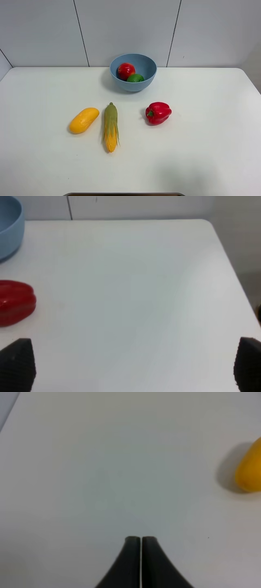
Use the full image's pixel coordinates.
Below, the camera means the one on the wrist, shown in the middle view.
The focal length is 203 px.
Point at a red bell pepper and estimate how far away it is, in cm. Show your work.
Position in the image: (15, 302)
Opposite edges: (18, 281), (18, 321)
Apparent size = 321 - 281 = 40 px
Actual size ≈ 8.1 cm
Depth = focal length * actual size / apparent size = 203 * 8.1 / 40 = 41.1 cm
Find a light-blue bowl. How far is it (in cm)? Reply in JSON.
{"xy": [9, 230], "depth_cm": 46.5}
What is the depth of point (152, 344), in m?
0.39
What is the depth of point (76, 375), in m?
0.35
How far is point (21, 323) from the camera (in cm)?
41.1
